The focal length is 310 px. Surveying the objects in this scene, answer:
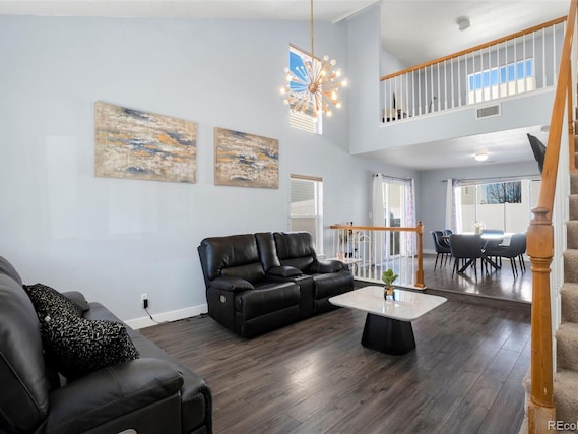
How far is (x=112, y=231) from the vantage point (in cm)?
329

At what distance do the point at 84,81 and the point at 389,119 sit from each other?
5.02 meters

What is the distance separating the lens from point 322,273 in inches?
166

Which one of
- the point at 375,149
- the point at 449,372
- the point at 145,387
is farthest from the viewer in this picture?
the point at 375,149

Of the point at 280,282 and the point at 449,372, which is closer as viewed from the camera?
the point at 449,372

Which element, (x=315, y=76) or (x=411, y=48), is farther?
(x=411, y=48)

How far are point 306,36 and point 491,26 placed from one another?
4.29m

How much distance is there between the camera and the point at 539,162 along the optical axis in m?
2.96

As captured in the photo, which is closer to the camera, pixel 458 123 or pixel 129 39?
pixel 129 39

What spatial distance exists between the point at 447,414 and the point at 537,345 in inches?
36.4

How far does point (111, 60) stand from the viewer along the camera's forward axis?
3.29 meters

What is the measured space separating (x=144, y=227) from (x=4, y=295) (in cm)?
248

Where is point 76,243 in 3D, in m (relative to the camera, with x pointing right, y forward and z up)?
(-2.11, 3.07, -0.26)

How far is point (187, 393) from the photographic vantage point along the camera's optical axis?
1436mm

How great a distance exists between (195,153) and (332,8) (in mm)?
3752

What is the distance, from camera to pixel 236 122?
4.39 m

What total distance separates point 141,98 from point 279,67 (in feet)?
7.79

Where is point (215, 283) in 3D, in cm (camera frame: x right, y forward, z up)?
(-82, 345, -74)

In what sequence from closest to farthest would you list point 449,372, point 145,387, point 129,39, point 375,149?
point 145,387
point 449,372
point 129,39
point 375,149

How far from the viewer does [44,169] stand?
9.50ft

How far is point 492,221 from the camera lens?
26.6 feet

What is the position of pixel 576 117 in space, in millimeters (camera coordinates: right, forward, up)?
(2951, 3177, 1023)

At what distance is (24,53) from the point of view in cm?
281
